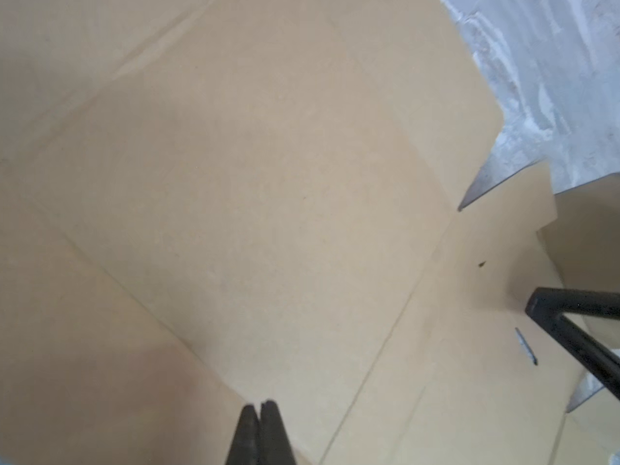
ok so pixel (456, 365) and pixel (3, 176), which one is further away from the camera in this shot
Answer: Pixel (456, 365).
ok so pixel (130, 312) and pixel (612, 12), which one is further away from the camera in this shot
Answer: Pixel (612, 12).
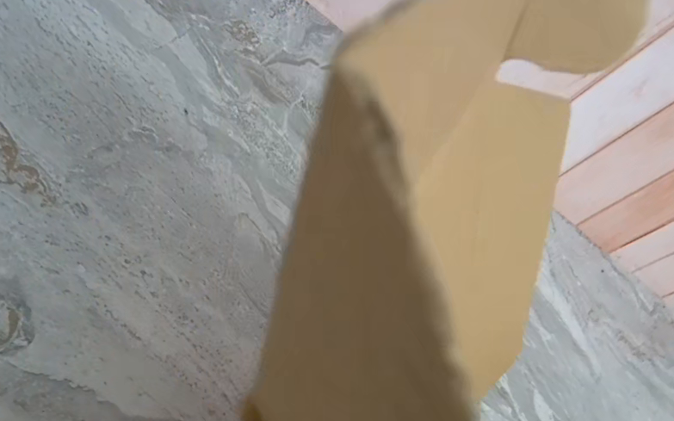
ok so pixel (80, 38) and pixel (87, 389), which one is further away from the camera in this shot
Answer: Pixel (80, 38).
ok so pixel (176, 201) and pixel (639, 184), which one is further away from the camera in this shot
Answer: Pixel (639, 184).
